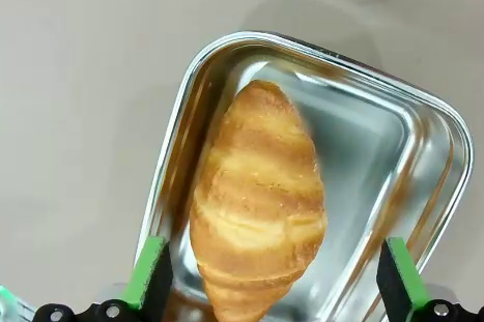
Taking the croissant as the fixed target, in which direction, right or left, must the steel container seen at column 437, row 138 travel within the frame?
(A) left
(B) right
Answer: A
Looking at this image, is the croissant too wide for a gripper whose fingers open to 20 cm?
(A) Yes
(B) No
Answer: B
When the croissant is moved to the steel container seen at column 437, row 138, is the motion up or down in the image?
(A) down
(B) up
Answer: B
